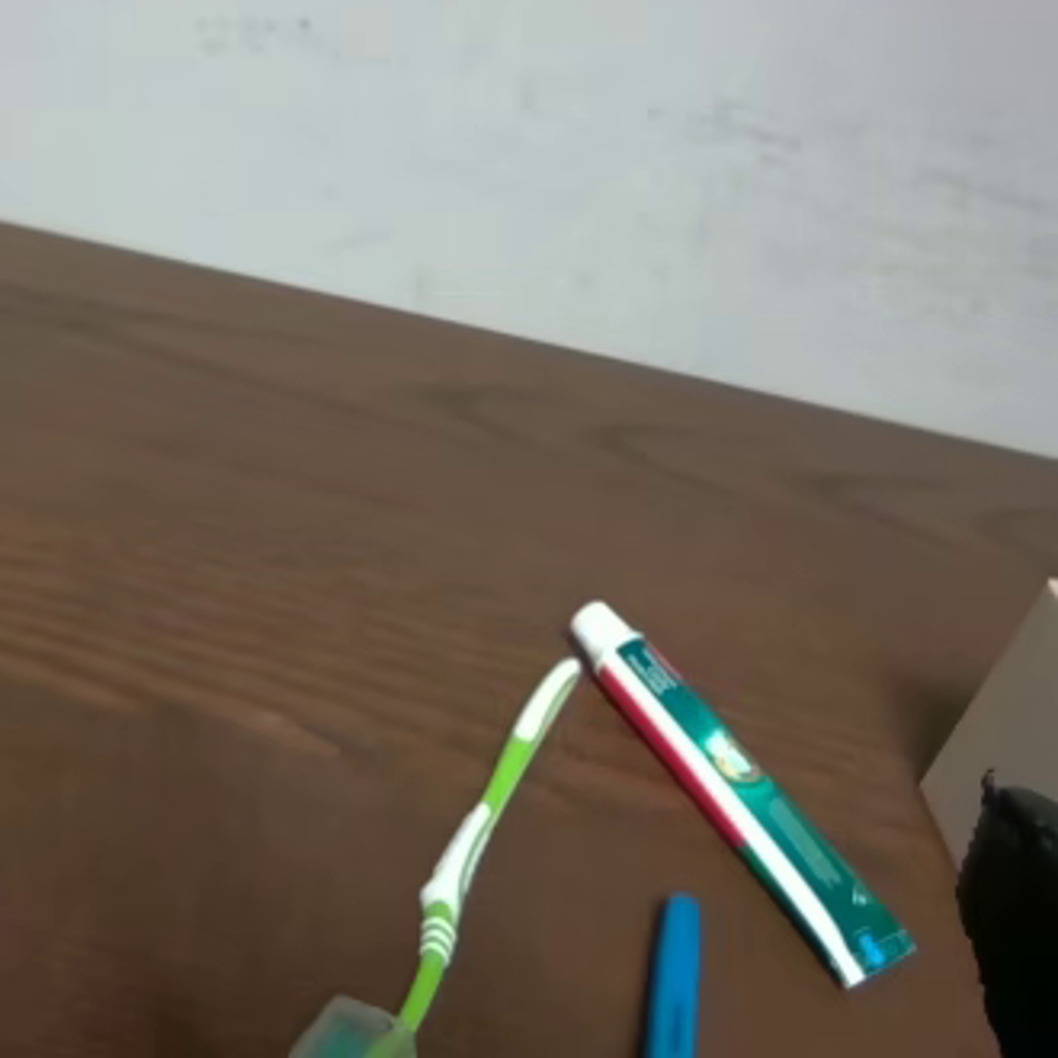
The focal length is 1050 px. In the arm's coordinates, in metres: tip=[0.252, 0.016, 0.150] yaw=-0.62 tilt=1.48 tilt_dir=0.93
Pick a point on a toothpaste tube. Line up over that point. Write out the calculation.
Toothpaste tube: pixel (860, 940)
Going straight down, the gripper lands: below the picture
Error right in the picture ≈ 0.152 m
Error up in the picture ≈ 0.116 m
Picture right, in the arm's axes = (cos(yaw), sin(yaw)) = (cos(-0.62), sin(-0.62)) = (0.814, -0.581)
Picture up, in the arm's axes = (-sin(yaw), cos(yaw)) = (0.581, 0.814)
Move = error right × picture right + error up × picture up = 0.152 × (0.814, -0.581) + 0.116 × (0.581, 0.814) = (0.191, 0.006) m
Target = tip + move = (0.252, 0.016) + (0.191, 0.006) = (0.443, 0.022) m
Length of the move = √(0.191² + 0.006²) = 0.191 m
Lined up to begin with (within 0.02 m)? 0.191 ≥ 0.02, so no
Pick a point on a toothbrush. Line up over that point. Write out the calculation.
Toothbrush: pixel (447, 892)
Going straight down, the gripper lands: below the picture
Error right in the picture ≈ 0.034 m
Error up in the picture ≈ 0.115 m
Picture right, in the arm's axes = (cos(yaw), sin(yaw)) = (cos(-0.62), sin(-0.62)) = (0.814, -0.581)
Picture up, in the arm's axes = (-sin(yaw), cos(yaw)) = (0.581, 0.814)
Move = error right × picture right + error up × picture up = 0.034 × (0.814, -0.581) + 0.115 × (0.581, 0.814) = (0.094, 0.074) m
Target = tip + move = (0.252, 0.016) + (0.094, 0.074) = (0.346, 0.090) m
Length of the move = √(0.094² + 0.074²) = 0.120 m
Lined up to begin with (within 0.02 m)? 0.120 ≥ 0.02, so no
